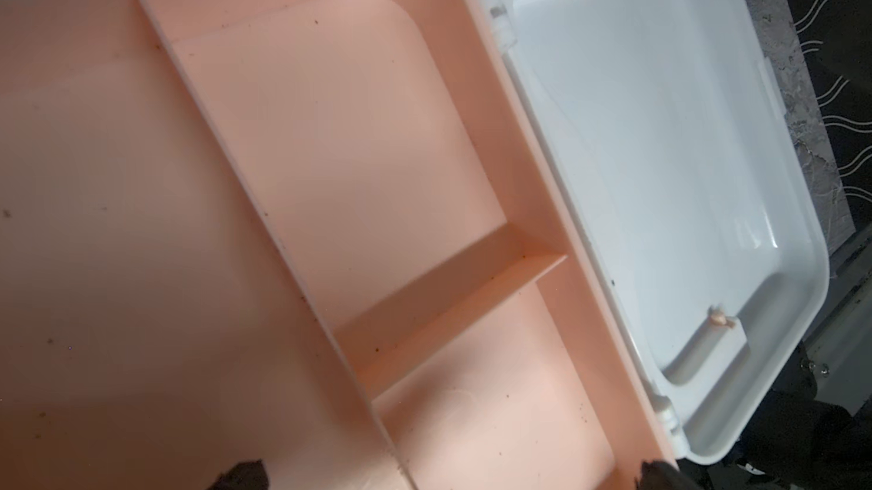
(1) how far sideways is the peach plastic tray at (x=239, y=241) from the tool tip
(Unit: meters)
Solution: Left: 0.066 m.
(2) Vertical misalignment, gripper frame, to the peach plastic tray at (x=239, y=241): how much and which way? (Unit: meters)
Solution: Up: 0.040 m.
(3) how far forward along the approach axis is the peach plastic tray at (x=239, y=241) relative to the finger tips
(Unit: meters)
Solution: ~0.048 m.
